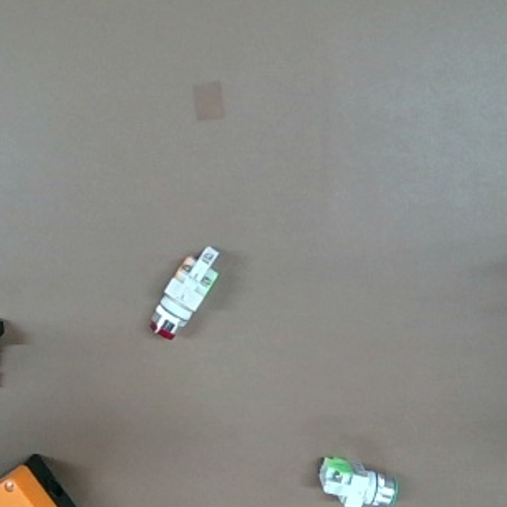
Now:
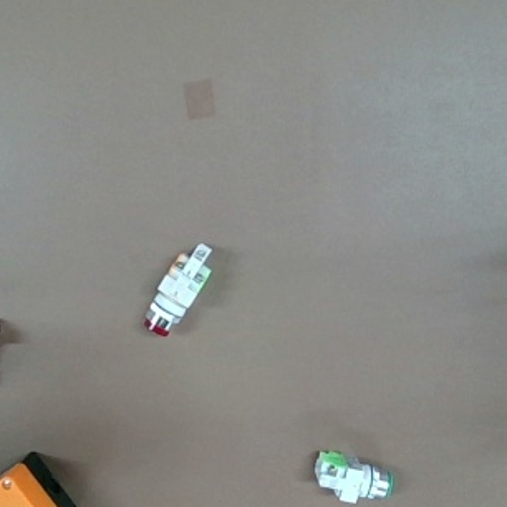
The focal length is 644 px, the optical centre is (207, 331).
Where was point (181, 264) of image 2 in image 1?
[188, 267]
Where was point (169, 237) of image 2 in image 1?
[176, 240]
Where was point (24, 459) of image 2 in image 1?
[26, 461]
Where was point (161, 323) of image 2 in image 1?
[167, 326]
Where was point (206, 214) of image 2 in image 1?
[213, 217]
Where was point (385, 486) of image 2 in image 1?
[390, 493]
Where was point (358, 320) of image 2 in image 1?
[365, 326]
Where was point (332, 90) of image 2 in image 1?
[342, 94]
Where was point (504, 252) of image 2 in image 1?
out of view
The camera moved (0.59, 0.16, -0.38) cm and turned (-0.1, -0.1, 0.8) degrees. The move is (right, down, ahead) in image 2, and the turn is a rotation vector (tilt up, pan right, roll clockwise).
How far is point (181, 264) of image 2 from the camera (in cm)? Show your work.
Match in image 1: (188, 267)
Lens distortion: small
Without the rotation = (188, 267) rotated by (0.1, 0.1, -0.8) degrees = (188, 266)
Shift in x = 188 - 181 = 7 px, too small to triangulate
Depth: about 53.6 cm
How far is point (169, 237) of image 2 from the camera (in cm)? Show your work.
Match in image 1: (176, 240)
Lens distortion: small
Without the rotation = (176, 240) rotated by (0.1, 0.1, -0.8) degrees = (176, 239)
Shift in x = 176 - 169 = 7 px, too small to triangulate
Depth: about 55.3 cm
